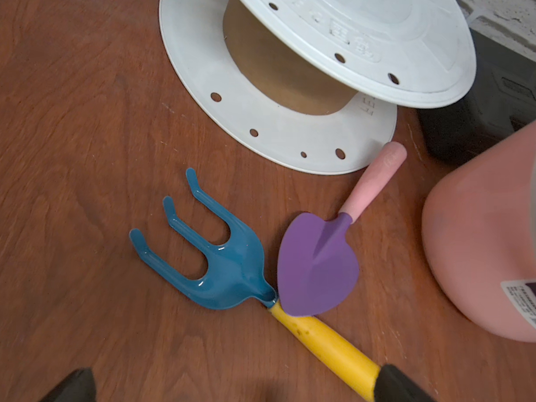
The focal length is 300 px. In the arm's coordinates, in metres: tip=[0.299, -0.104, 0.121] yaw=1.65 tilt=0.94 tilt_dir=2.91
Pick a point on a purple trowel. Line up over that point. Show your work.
Purple trowel: at (318, 263)
Where the gripper would land: (170, 361)
Gap right in the image: about 0.116 m
Gap up in the image: about 0.066 m
Image right, in the arm's axes = (cos(yaw), sin(yaw)) = (cos(1.65), sin(1.65)) = (-0.079, 0.997)
Image up, in the arm's axes = (-sin(yaw), cos(yaw)) = (-0.997, -0.079)
Move = gap right * image right + gap up * image up = 0.116 * (-0.079, 0.997) + 0.066 * (-0.997, -0.079) = (-0.075, 0.110) m
Goal = tip + move = (0.299, -0.104) + (-0.075, 0.110) = (0.224, 0.006) m
Length of the move = sqrt((-0.075)^2 + 0.110^2) = 0.133 m
Lined up before moving (within 0.02 m)? 0.133 >= 0.02, so no
